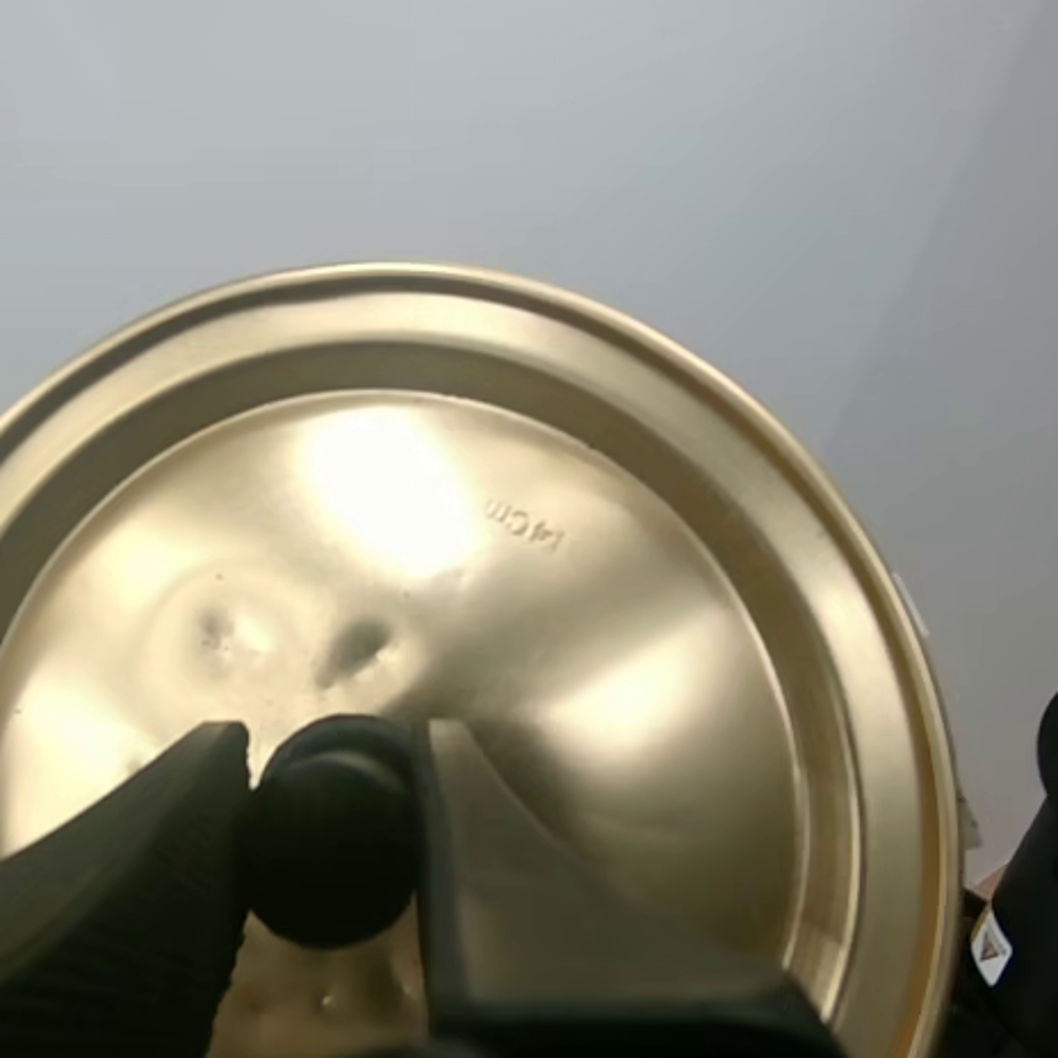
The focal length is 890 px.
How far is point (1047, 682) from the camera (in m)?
0.626
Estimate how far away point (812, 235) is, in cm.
51.3
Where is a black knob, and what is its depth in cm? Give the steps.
Location: (331, 856)
Edges: (328, 721), (328, 947)
Apparent size = 947 − 721 = 226 px
Real size ≈ 3.0 cm
Distance = focal length × real size ÷ apparent size = 890 × 3.0 ÷ 226 = 11.8 cm
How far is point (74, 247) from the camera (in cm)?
42.5
